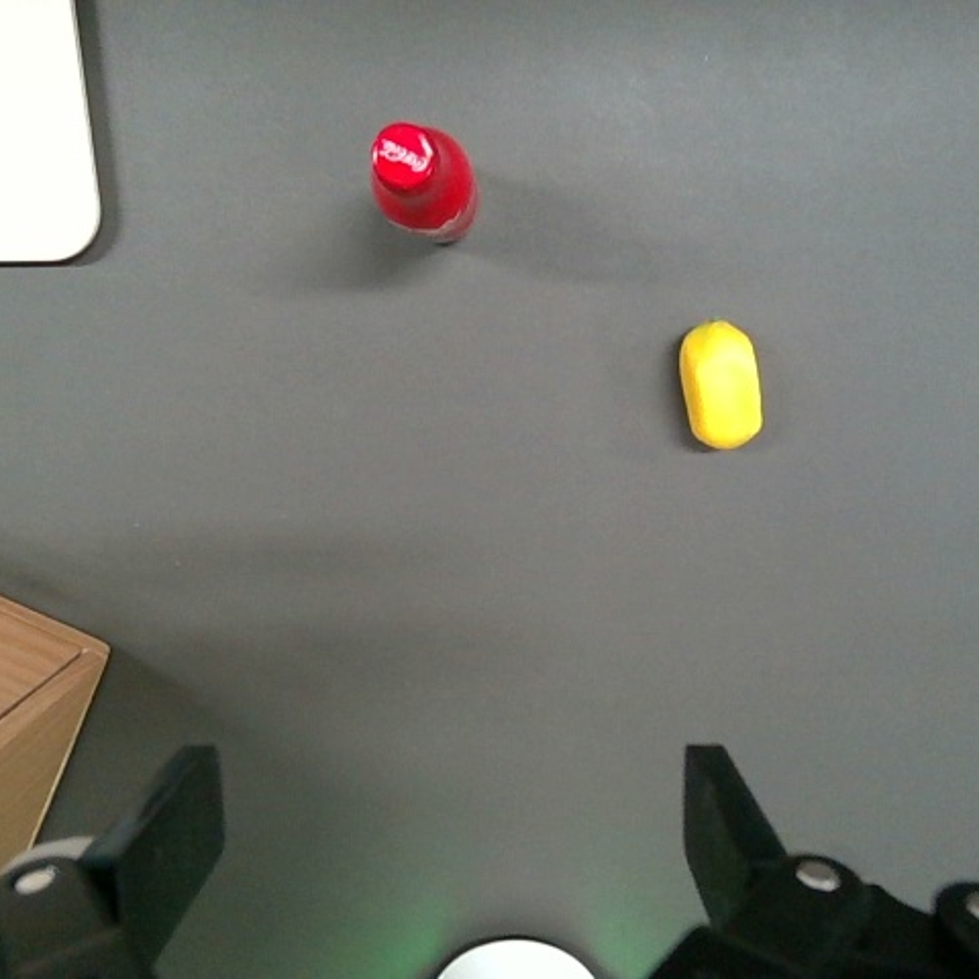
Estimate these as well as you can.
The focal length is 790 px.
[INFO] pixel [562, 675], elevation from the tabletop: 0.0 inches
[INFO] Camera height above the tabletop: 20.8 inches
